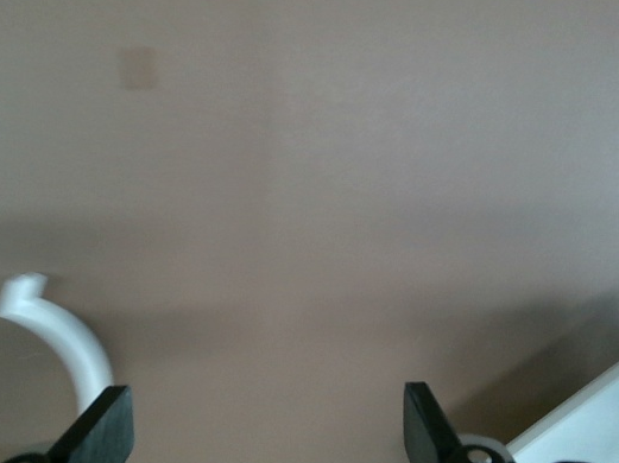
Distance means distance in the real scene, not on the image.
Input: Determine the distance from pixel [439, 153] to pixel [522, 177].
Output: 0.084 metres.
Input: Give the depth of pixel [446, 114] relative to the camera.
Output: 0.380 metres.
Input: Give me the range from the camera to pixel [522, 177].
Output: 0.406 metres.
Input: Pixel [406, 118]: less than 0.3 metres from camera?
Output: No.
